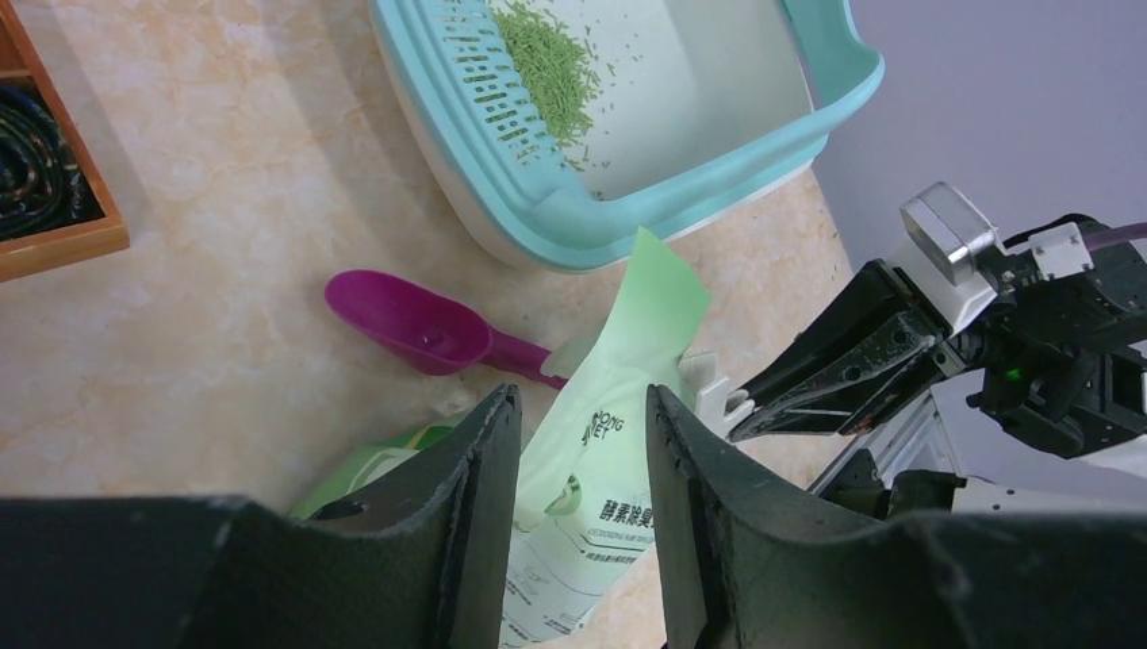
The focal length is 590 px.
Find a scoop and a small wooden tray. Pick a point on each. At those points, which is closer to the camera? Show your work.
Scoop: pixel (428, 327), depth: about 44.0 cm
Small wooden tray: pixel (34, 253), depth: about 30.1 cm
Compare the depths: 30.1 < 44.0
Closer to the camera: small wooden tray
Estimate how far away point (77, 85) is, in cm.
35.5
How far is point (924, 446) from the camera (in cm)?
86.4
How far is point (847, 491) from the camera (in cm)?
70.1
